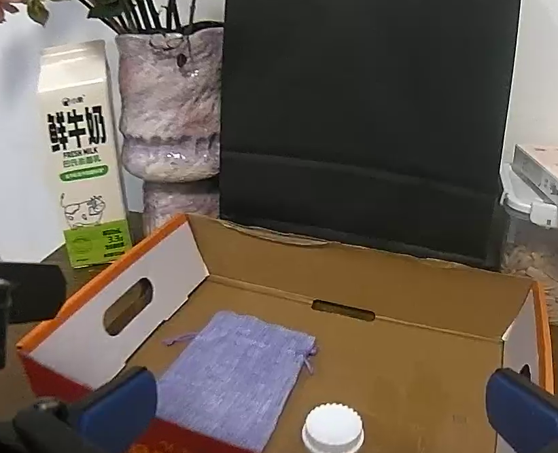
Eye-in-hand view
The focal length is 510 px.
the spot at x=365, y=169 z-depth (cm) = 42.9
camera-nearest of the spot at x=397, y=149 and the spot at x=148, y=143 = spot at x=397, y=149
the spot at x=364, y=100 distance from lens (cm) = 40.5
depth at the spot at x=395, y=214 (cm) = 43.3
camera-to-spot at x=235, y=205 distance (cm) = 49.0
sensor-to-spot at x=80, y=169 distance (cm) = 48.2
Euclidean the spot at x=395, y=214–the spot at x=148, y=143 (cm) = 24.2
